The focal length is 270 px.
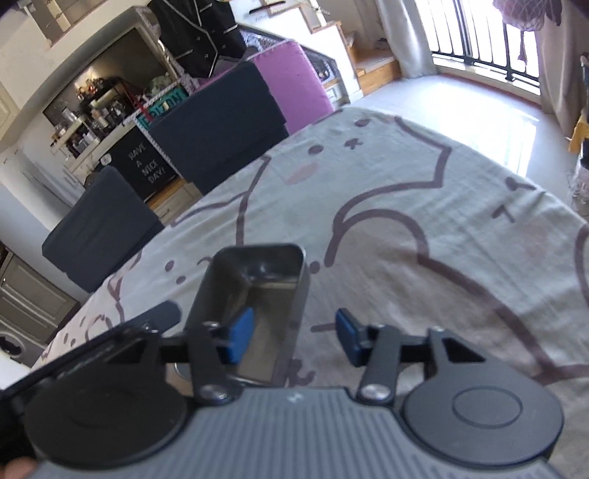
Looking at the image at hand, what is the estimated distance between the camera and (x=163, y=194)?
1.820 m

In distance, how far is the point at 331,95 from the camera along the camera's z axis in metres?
1.984

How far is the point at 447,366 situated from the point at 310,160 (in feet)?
1.209

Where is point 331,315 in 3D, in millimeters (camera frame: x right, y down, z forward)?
(33, 59, 240)

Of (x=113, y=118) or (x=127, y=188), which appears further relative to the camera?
(x=113, y=118)

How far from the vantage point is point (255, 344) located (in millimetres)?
254

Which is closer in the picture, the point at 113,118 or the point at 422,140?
the point at 422,140

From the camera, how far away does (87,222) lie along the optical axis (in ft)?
2.224

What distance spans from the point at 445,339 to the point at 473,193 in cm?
23.5

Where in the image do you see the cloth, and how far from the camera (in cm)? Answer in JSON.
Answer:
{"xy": [423, 240], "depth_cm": 24.3}

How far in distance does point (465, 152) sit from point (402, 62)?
2406mm

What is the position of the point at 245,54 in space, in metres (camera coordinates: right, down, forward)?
(-0.320, -1.278, 1.443)

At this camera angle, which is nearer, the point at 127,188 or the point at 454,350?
the point at 454,350

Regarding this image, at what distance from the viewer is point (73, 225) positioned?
25.62 inches

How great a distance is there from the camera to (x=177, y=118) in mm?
712

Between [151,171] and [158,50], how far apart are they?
0.975 meters

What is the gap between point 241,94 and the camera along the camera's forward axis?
2.415 feet

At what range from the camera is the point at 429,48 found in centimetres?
176.7
